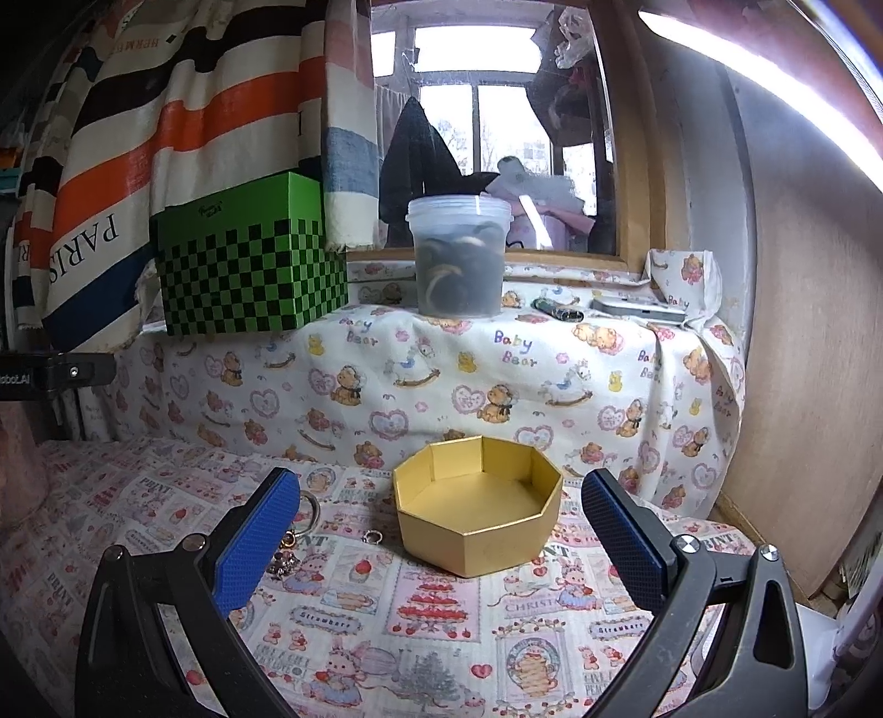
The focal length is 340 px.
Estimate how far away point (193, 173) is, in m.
0.292
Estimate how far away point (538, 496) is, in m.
0.258
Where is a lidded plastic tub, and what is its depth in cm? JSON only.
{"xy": [457, 256], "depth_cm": 26.5}
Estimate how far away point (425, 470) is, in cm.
28.1
